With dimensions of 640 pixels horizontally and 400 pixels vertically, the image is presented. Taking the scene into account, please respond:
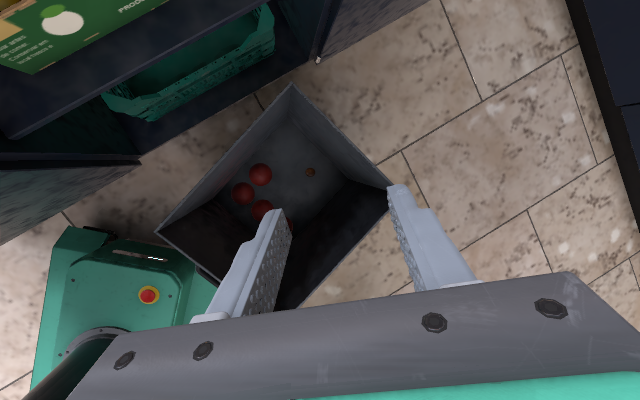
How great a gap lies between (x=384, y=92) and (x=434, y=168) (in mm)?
322

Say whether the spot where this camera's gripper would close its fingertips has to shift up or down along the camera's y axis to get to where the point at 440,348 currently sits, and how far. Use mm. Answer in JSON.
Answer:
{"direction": "down", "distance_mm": 19}

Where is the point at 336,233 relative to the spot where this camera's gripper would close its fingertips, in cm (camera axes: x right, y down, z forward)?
(3.1, 7.4, 51.6)

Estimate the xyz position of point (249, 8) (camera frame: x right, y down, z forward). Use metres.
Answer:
(-0.105, -0.284, 0.409)

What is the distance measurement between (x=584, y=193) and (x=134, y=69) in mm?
1503

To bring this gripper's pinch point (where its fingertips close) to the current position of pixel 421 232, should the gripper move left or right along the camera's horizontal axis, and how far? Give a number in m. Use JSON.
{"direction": "right", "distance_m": 0.028}

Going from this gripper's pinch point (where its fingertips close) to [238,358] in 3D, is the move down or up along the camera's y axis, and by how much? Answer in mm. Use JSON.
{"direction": "down", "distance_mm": 26}

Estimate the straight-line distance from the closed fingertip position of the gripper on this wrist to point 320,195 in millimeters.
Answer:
788

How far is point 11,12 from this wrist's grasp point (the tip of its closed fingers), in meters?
0.408

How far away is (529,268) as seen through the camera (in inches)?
43.78

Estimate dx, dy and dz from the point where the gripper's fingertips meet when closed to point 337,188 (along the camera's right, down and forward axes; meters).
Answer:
(0.051, -0.047, 0.793)

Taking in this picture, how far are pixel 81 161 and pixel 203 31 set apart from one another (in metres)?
0.360

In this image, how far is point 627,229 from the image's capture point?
115.4 centimetres

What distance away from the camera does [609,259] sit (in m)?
1.163

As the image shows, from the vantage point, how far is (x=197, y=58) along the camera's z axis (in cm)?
72.1

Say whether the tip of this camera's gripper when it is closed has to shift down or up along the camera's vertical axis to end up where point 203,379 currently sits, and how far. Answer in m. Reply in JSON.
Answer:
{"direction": "down", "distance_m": 0.029}

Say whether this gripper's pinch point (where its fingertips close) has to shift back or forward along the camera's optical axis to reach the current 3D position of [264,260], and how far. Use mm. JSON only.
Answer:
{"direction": "back", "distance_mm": 38}

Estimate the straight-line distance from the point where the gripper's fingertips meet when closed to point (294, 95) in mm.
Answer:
438

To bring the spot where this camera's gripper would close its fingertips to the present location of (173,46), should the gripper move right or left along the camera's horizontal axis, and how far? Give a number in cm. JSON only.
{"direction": "left", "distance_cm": 22.1}

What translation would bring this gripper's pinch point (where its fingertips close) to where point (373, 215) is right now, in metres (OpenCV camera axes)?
(0.102, 0.025, 0.422)
